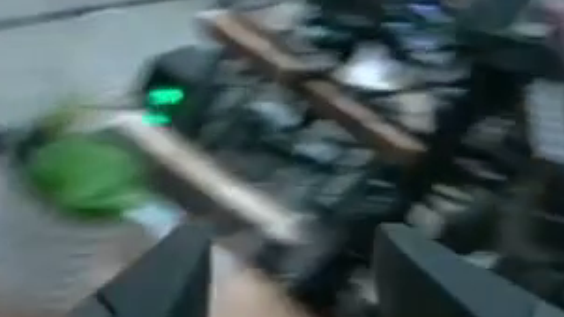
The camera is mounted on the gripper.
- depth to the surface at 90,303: 71 mm
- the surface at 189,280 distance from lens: 81 mm
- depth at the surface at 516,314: 72 mm
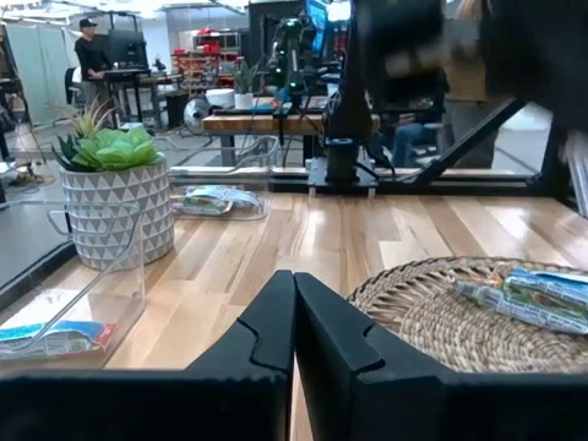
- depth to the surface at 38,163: 4427 mm
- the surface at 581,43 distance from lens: 166 mm
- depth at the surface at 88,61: 4585 mm
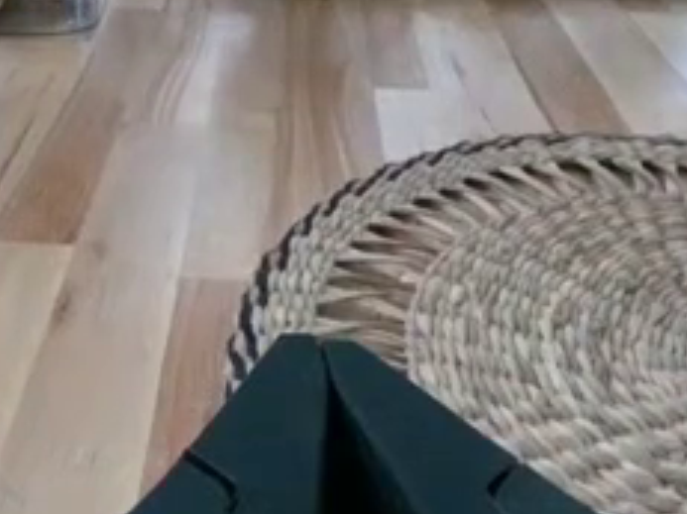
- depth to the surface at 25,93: 508 mm
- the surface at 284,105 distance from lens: 518 mm
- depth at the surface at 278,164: 461 mm
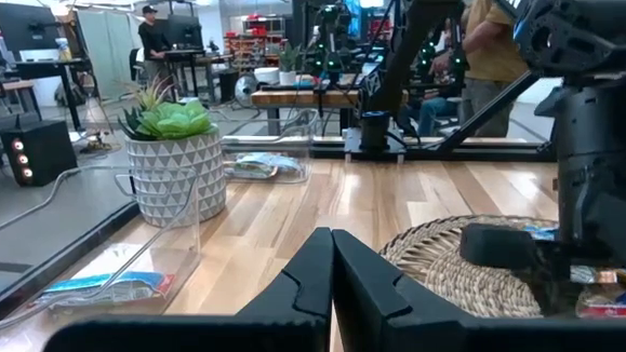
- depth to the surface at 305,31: 3326 mm
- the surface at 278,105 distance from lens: 1876 mm
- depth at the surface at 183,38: 4844 mm
